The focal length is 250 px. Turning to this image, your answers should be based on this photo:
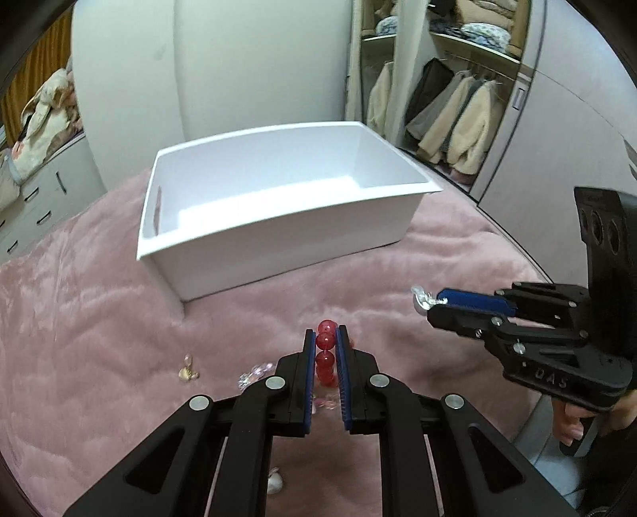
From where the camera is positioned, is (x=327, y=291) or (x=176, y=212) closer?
(x=327, y=291)

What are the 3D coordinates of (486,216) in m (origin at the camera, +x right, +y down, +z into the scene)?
(1.022, -0.352, 1.224)

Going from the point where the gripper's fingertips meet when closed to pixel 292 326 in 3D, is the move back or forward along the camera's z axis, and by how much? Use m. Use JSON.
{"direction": "forward", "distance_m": 0.098}

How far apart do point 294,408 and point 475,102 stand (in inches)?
66.16

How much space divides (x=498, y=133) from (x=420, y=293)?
1.426m

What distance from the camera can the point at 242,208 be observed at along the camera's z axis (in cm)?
31.5

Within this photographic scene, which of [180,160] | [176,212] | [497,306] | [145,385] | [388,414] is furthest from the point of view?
[176,212]

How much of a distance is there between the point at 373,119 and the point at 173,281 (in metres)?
1.996

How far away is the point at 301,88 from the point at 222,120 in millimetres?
418

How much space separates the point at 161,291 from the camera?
180mm

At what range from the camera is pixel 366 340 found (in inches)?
8.89

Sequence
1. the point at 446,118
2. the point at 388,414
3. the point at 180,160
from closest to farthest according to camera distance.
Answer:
1. the point at 388,414
2. the point at 180,160
3. the point at 446,118

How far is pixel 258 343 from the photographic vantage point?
21.5 cm

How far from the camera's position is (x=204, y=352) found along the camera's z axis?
0.668ft

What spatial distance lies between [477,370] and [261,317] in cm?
23.2

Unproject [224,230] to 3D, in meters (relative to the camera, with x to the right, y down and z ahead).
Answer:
(-0.067, -0.031, 0.160)

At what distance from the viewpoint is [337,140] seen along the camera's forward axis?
0.315 meters

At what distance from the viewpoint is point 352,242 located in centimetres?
26.0

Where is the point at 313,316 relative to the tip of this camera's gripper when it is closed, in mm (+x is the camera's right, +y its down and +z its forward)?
(-6, 7, 107)

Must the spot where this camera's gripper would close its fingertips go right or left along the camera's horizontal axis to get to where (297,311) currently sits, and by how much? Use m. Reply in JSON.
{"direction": "left", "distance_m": 0.022}

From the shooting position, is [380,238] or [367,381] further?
[380,238]

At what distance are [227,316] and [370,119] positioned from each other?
200.7 cm

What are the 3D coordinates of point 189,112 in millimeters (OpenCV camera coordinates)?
(-546, -671, 743)

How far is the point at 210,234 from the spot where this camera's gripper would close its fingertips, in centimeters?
10.3

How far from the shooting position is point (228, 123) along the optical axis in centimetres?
89.7

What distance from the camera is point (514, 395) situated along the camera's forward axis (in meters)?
0.186

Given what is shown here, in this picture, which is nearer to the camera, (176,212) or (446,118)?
(176,212)
